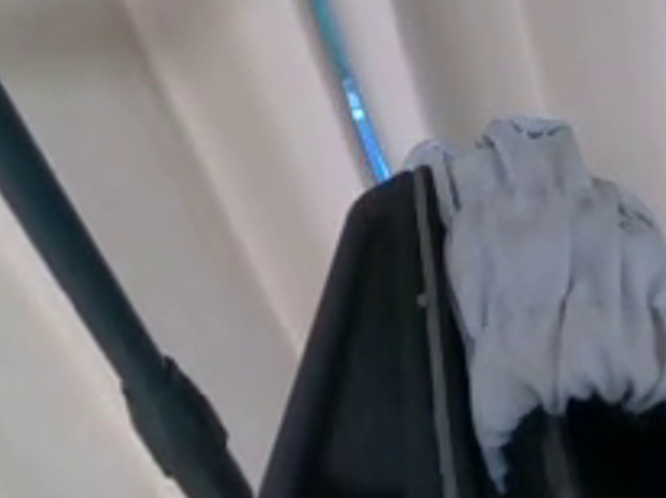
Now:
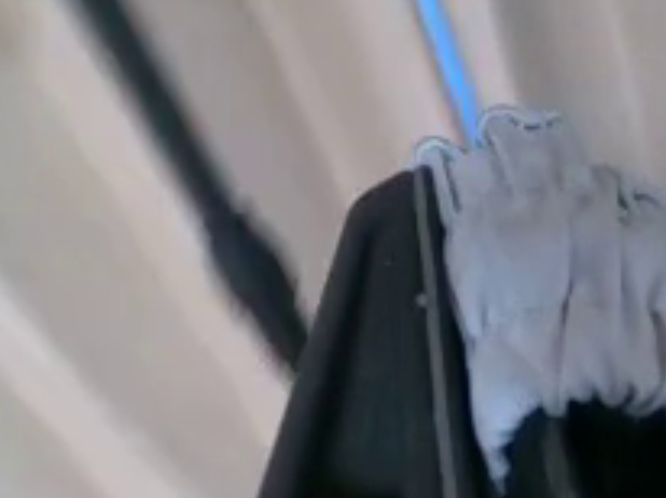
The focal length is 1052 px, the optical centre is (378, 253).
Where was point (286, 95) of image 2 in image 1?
[210, 197]
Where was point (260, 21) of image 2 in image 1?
[183, 123]
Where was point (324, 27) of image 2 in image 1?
[250, 130]
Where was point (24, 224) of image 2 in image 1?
out of view
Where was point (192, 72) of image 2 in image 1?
[112, 175]
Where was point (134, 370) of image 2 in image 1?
[51, 475]
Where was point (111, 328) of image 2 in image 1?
[26, 434]
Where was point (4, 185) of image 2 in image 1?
out of view
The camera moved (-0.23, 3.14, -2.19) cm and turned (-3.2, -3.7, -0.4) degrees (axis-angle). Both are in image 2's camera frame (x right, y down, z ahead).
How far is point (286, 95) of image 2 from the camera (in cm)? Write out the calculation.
Same point in image 1: (210, 197)
Lens distortion: small
Without the rotation = (210, 197) rotated by (3.2, 3.7, 0.4) degrees = (279, 138)
Parallax in y = 138 - 95 = 43 px
Pixels from centre = 138 - 253 = -115 px
Depth = (focal length * move down - pixels from centre * move ahead) / parallax = (1052 * 3.14 - (-115) * (-2.19)) / 43 = (3303.28 - 251.85) / 43 = 3051.43 / 43 = 71.0 cm
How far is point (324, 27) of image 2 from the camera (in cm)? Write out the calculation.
Same point in image 1: (250, 130)
Lens distortion: small
Without the rotation = (250, 130) rotated by (3.2, 3.7, 0.4) degrees = (319, 70)
Parallax in y = 70 - 27 = 43 px
Pixels from centre = 70 - 253 = -183 px
Depth = (focal length * move down - pixels from centre * move ahead) / parallax = (1052 * 3.14 - (-183) * (-2.19)) / 43 = (3303.28 - 400.77) / 43 = 2902.51 / 43 = 67.5 cm
